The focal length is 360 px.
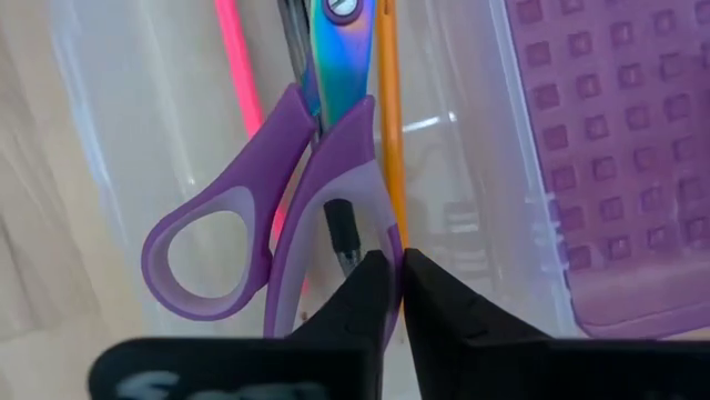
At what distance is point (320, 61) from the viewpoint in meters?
0.093

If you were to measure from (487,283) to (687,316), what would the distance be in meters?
0.077

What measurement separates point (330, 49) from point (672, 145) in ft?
0.497

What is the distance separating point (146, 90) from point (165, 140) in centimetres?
2.1

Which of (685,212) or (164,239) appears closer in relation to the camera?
(164,239)

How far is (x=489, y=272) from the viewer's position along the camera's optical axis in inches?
5.95

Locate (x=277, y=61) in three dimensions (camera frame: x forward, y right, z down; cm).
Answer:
(14.5, -3.2, -5.6)

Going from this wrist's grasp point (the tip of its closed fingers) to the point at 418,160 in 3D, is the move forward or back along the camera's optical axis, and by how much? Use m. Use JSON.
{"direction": "forward", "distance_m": 0.038}

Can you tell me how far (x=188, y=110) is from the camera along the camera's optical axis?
14.6 cm

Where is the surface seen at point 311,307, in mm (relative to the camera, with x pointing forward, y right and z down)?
(152, -19, 44)

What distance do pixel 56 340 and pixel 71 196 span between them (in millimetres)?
63

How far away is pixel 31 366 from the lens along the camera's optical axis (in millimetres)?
154

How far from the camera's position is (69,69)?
14.5 centimetres

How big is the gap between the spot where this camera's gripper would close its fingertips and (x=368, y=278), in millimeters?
27

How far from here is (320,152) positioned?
9.7 centimetres

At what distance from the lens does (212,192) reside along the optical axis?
0.326 feet

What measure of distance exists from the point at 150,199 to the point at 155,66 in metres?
0.054

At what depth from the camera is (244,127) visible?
14.6cm

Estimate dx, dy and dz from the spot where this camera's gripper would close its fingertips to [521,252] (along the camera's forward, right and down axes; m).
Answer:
(0.043, 0.059, 0.003)

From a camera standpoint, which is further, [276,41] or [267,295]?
[276,41]

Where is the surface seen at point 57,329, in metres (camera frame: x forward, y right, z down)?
(0.153, -0.129, 0.055)

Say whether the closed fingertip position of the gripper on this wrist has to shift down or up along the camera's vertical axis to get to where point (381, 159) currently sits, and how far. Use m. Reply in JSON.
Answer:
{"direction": "up", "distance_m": 0.036}

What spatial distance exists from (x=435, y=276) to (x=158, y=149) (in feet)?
0.407

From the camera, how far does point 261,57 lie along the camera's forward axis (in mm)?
144
